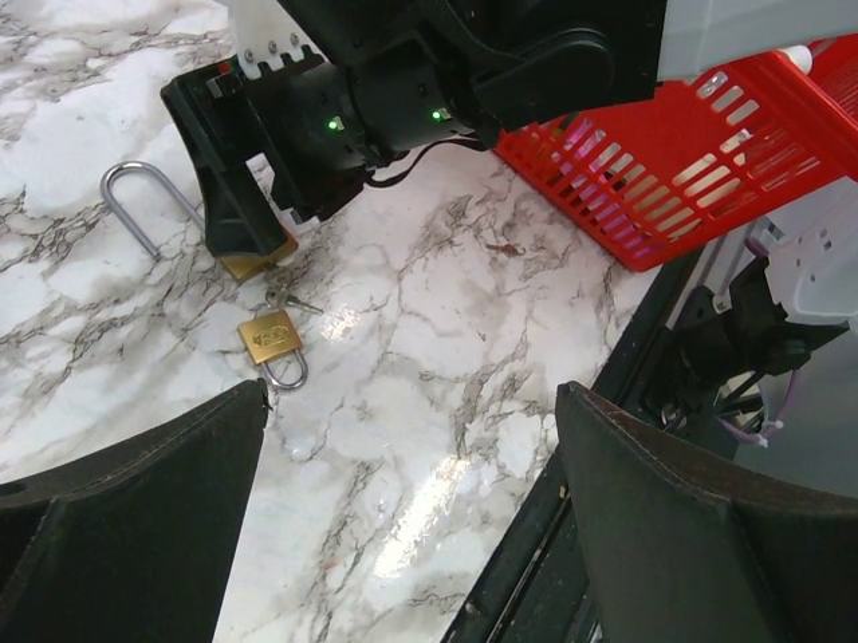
At its longest, the small padlock @ x=270, y=335 measures roughly 5.7 cm.
In reality, the small padlock @ x=270, y=335 is 3.5 cm wide.
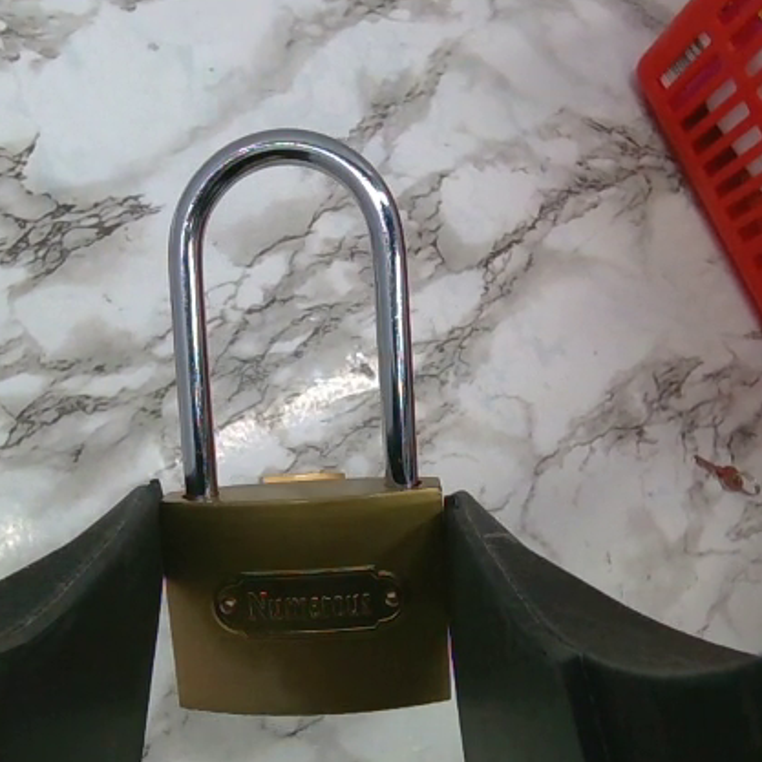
At its longest, the brass padlock @ x=307, y=598 measures roughly 11.2 cm.
In reality, the brass padlock @ x=307, y=598 is 4.4 cm wide.
